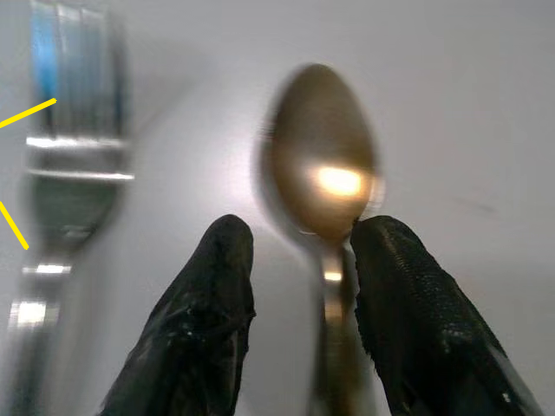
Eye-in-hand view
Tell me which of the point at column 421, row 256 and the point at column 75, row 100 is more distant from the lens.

the point at column 75, row 100

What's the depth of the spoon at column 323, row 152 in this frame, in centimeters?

11.3cm

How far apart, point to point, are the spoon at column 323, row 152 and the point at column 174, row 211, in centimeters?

5.0cm

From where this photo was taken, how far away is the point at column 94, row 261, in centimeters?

9.8cm

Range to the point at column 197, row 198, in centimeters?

11.1cm

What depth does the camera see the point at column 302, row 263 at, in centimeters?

10.7cm

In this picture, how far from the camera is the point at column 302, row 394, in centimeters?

9.2cm

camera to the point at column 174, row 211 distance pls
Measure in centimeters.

10.8cm

